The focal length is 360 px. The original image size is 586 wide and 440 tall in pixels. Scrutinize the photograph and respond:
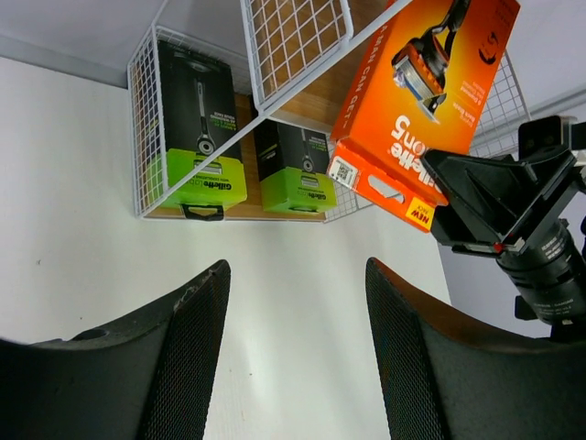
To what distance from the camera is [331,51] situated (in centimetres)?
18.5

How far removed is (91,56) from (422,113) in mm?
370

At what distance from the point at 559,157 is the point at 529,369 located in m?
0.283

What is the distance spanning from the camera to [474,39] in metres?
0.259

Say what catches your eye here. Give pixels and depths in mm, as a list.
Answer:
- orange razor pack (426, 92): 243 mm

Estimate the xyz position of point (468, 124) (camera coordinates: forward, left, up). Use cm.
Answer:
(26.3, -12.5, 7.2)

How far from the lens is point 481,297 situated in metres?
0.836

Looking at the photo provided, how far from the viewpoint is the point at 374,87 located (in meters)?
0.223

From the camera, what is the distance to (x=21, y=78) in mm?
354

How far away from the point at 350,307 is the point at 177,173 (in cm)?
35.9

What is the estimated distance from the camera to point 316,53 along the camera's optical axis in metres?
0.199

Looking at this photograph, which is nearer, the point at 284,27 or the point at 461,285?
the point at 284,27

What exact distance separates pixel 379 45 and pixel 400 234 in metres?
0.568

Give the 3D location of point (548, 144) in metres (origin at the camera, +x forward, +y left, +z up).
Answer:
(0.313, -0.221, 0.068)

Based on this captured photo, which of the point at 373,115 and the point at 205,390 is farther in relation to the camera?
the point at 373,115

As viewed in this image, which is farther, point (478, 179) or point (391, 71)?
point (478, 179)

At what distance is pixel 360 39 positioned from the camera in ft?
0.572

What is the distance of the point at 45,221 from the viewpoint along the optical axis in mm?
337
